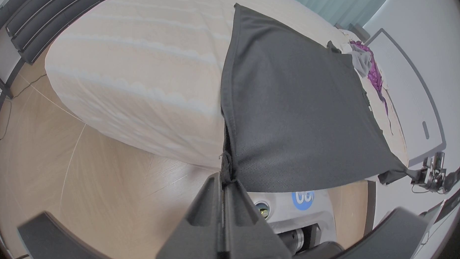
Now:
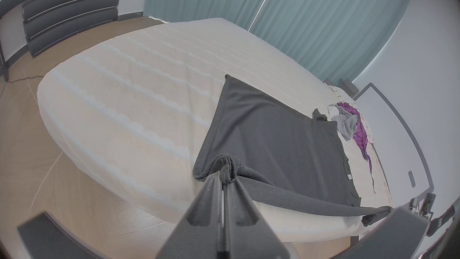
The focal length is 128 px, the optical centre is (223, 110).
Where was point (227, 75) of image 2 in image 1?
[236, 4]
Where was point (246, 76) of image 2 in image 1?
[254, 8]
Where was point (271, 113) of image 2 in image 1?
[286, 36]
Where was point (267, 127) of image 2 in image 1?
[285, 45]
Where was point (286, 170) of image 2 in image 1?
[312, 82]
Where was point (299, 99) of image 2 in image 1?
[311, 32]
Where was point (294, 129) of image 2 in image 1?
[312, 52]
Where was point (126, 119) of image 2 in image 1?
[144, 41]
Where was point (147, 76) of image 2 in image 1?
[156, 11]
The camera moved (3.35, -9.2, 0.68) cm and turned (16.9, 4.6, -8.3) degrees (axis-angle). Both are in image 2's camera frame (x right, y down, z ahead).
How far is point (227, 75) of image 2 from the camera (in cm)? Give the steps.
In image 1: (236, 4)
Lens distortion: too large to triangulate
Depth by eye ≈ 38.5 cm
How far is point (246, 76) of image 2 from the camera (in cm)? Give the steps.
In image 1: (254, 8)
Lens distortion: too large to triangulate
Depth by eye ≈ 45.5 cm
